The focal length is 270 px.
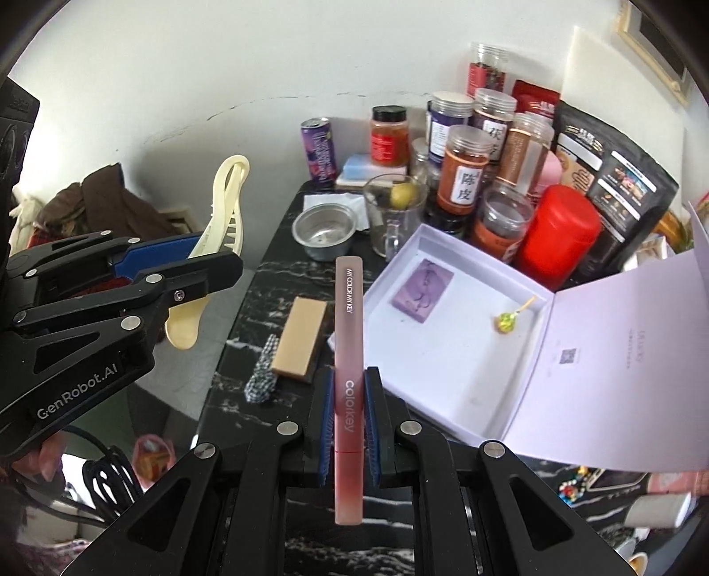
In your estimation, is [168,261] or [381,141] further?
[381,141]

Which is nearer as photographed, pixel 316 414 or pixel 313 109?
pixel 316 414

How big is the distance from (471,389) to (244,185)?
667mm

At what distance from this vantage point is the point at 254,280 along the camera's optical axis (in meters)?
0.425

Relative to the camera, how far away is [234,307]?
0.742 metres

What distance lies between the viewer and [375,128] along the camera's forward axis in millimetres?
390

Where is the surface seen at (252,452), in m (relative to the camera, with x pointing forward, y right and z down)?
(0.065, -0.027, 0.042)

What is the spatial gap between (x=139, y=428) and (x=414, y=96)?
1406 millimetres

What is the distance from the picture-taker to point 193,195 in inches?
26.70

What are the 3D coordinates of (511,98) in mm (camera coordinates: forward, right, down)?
(241, 218, -275)

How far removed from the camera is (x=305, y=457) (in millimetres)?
68

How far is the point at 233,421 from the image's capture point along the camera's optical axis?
31.1cm

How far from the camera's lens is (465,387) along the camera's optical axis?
30.4 centimetres

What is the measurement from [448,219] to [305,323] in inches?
9.47

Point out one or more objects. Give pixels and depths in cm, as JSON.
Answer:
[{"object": "black marble table", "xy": [248, 310], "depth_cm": 39.6}, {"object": "pink Colorkey box", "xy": [349, 355], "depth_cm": 11.6}]

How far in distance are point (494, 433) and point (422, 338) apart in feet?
0.503

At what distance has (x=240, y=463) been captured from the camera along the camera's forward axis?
0.065m
